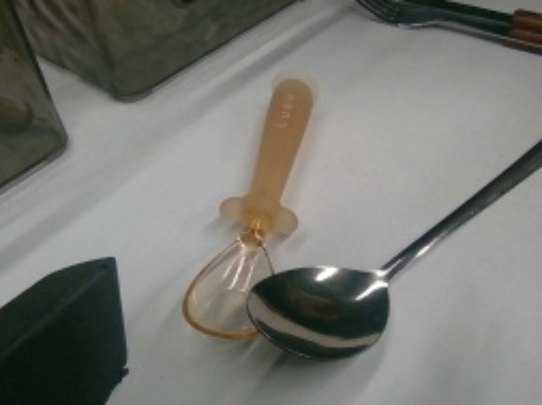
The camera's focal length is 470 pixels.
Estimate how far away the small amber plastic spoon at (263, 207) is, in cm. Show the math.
Real size ~ 2.2 cm
Endpoints: (236, 197), (296, 220)
Size in the image = sqrt((296 - 236)**2 + (220 - 197)**2) = 64 px
Depth = focal length * real size / size in the image = 470 * 2.2 / 64 = 16.2 cm
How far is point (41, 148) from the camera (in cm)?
18.0
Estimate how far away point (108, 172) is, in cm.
18.4
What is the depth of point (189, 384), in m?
0.133
